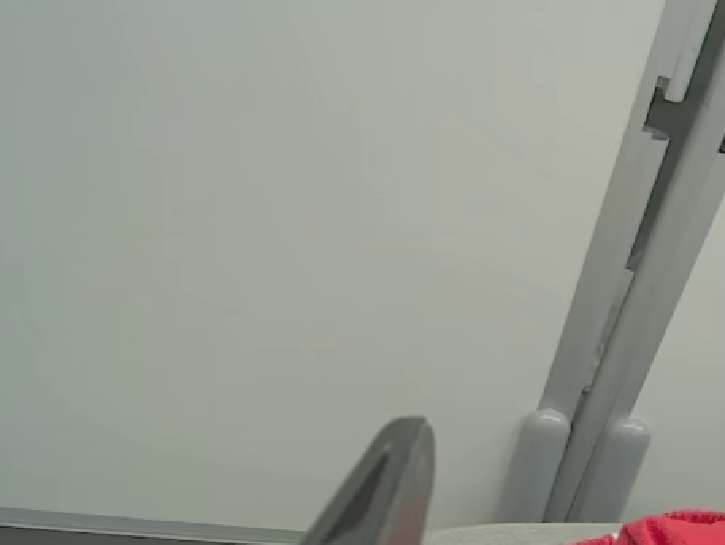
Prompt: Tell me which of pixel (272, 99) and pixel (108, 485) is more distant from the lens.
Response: pixel (108, 485)

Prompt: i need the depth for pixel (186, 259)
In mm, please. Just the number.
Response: 550

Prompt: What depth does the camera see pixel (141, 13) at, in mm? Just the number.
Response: 483

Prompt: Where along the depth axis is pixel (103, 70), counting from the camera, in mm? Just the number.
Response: 499

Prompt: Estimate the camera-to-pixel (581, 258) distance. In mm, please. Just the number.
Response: 536

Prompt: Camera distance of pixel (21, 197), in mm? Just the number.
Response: 536

